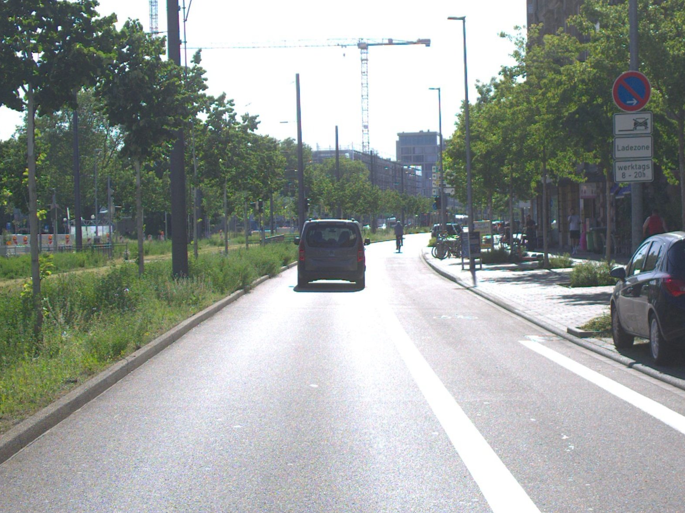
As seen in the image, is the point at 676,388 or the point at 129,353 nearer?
the point at 676,388

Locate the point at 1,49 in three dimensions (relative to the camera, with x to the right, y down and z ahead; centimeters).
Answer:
(-381, -230, 1675)

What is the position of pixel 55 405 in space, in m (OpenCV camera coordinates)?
(-2.31, 1.19, 12.07)

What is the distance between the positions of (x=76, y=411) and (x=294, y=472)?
3.11 meters

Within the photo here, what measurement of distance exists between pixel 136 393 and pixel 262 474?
15.1ft

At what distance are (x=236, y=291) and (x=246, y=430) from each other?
2125 centimetres

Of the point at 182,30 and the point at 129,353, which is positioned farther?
the point at 182,30

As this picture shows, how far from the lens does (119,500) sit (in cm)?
834

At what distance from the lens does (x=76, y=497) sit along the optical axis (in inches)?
334

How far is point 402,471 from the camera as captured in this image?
31.2ft

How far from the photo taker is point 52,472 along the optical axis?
936cm

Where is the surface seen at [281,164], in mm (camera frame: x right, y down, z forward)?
(-2321, -3493, 57327)

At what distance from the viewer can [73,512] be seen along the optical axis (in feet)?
26.4

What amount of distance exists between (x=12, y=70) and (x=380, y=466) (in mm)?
9293

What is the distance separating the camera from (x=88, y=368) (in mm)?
14813

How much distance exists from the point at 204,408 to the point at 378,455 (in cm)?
283

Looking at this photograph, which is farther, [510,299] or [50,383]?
[510,299]

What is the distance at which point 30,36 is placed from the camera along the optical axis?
17.4 meters

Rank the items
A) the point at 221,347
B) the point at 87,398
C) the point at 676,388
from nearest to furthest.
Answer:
the point at 87,398 → the point at 676,388 → the point at 221,347

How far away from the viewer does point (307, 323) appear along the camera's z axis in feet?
78.7

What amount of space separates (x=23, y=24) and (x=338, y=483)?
974cm

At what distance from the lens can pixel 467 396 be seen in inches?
545

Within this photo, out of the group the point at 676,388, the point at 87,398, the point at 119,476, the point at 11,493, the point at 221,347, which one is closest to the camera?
the point at 11,493
